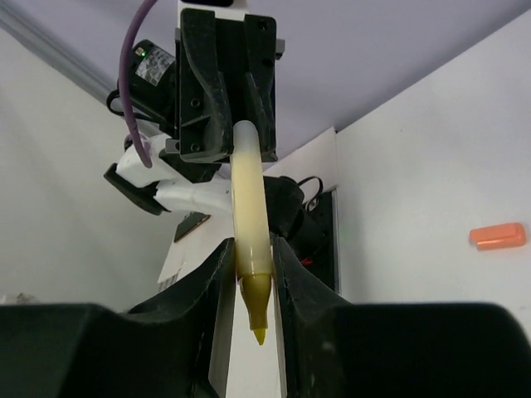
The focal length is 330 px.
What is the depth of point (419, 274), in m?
0.38
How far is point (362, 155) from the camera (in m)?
0.57
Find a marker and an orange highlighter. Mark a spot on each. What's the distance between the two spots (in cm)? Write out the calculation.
Marker: pixel (251, 228), depth ~ 14.0 cm
Orange highlighter: pixel (504, 235), depth ~ 31.4 cm
Offset in the image plane ~ 23.7 cm
Depth offset = 31.4 - 14.0 = 17.4 cm
Total distance = sqrt(offset in the image plane**2 + depth offset**2) = sqrt(23.7**2 + 17.4**2) = 29.4 cm
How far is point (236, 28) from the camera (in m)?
0.22
